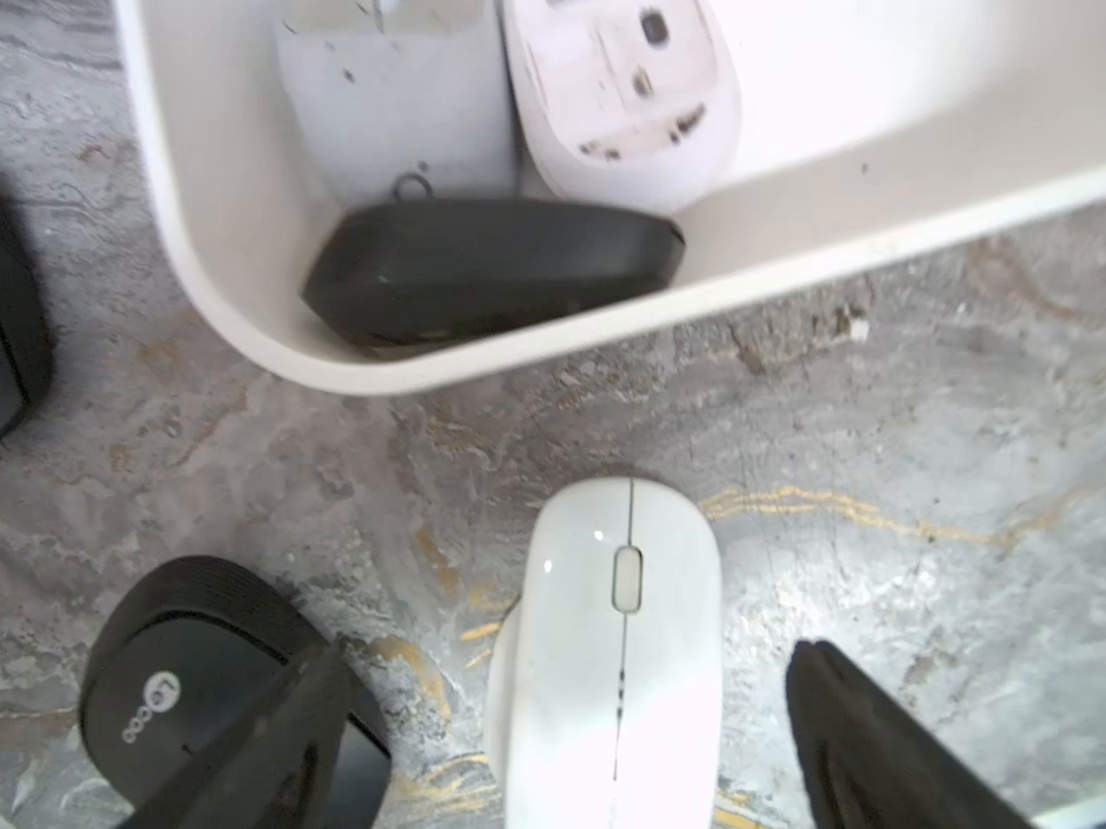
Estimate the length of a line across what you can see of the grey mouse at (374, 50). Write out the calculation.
Real span: about 5.9 cm
Endpoints: (277, 66), (497, 31)
Span in pixels = sqrt((497 - 277)^2 + (66 - 31)^2) = 223 px
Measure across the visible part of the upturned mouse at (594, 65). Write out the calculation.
Real span: about 5.5 cm
Endpoints: (513, 87), (716, 33)
Span in pixels = sqrt((716 - 513)^2 + (87 - 33)^2) = 210 px
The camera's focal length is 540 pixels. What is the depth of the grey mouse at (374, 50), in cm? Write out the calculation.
Depth = focal length * real span / span in pixels = 540 * 5.9 / 223 = 14.3 cm
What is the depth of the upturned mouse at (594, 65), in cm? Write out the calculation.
Depth = focal length * real span / span in pixels = 540 * 5.5 / 210 = 14.1 cm
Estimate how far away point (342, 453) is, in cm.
17.8
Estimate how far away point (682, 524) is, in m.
0.157
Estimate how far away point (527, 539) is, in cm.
17.4
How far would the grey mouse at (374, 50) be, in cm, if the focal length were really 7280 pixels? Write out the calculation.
Depth = focal length * real span / span in pixels = 7280 * 5.9 / 223 = 192.6 cm
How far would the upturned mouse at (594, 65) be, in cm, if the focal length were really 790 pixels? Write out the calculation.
Depth = focal length * real span / span in pixels = 790 * 5.5 / 210 = 20.7 cm
